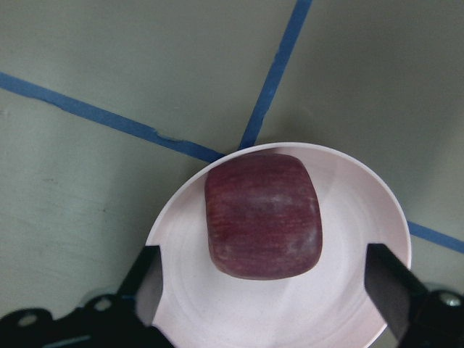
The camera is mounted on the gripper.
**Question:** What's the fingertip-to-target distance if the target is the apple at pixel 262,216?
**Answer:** About 0.021 metres straight-line.

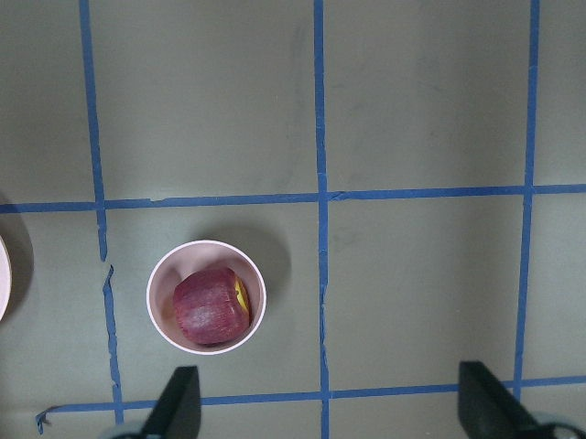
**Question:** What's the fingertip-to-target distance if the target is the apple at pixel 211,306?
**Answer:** About 0.278 metres straight-line.

